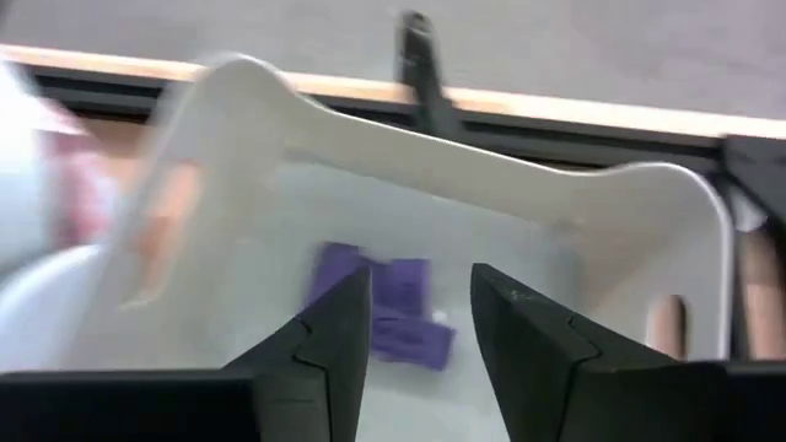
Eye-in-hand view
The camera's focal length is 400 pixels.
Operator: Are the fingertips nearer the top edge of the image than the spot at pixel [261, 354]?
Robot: Yes.
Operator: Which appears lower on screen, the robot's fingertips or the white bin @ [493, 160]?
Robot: The robot's fingertips are lower in the photo.
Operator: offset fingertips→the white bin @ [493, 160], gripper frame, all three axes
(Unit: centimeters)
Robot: 3.1 cm to the right, 2.0 cm up and 6.6 cm forward, gripper frame.
